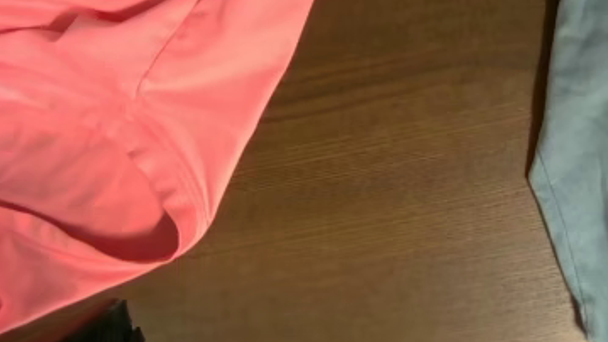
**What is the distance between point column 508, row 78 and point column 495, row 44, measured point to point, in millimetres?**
22

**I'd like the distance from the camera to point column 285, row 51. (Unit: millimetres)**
320

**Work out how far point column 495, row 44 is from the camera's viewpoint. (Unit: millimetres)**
304

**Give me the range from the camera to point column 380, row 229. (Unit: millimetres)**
336

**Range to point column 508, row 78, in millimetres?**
307

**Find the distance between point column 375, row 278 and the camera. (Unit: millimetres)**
342

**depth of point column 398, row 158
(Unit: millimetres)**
325

